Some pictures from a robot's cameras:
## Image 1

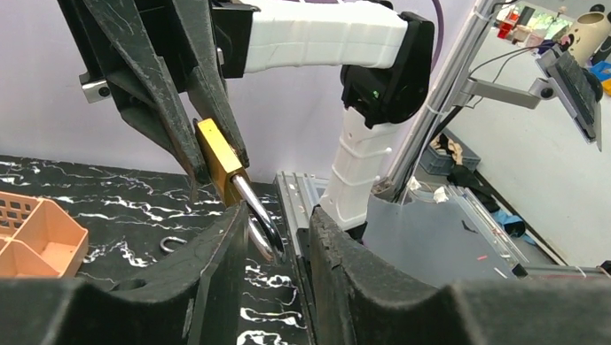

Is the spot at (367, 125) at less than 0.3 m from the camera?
no
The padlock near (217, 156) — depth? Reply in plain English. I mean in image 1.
0.15 m, roughly.
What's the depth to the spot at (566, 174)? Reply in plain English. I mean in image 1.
Roughly 2.34 m.
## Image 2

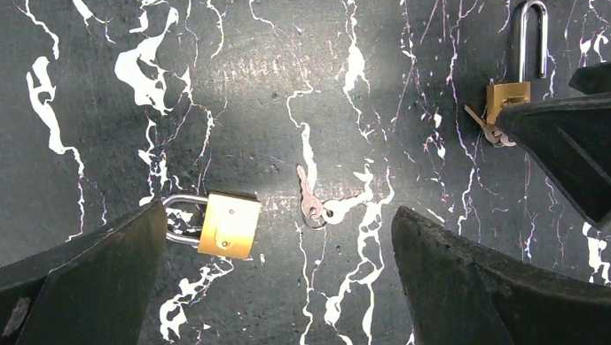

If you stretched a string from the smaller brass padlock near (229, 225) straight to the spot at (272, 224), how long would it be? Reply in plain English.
Looks like 0.03 m.
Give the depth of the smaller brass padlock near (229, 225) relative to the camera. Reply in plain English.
I'd say 0.22 m.
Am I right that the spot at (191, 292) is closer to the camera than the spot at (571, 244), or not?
yes
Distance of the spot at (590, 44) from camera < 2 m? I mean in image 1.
no
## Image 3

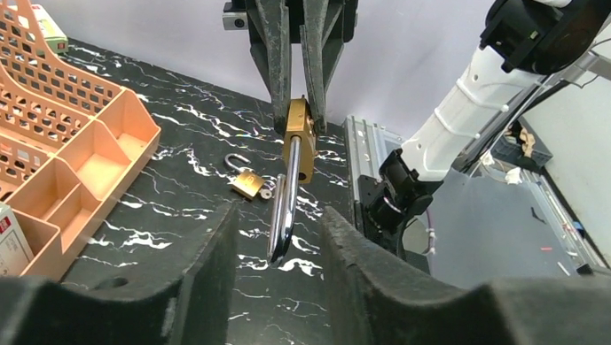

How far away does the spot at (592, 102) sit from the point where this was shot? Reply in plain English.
2.57 m, roughly.
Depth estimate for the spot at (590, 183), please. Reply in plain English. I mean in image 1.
Estimated at 2.21 m.
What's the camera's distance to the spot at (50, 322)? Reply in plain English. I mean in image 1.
0.03 m, roughly.
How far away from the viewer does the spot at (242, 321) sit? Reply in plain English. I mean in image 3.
That's 0.47 m.
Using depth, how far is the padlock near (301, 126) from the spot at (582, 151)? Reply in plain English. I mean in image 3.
My estimate is 2.99 m.
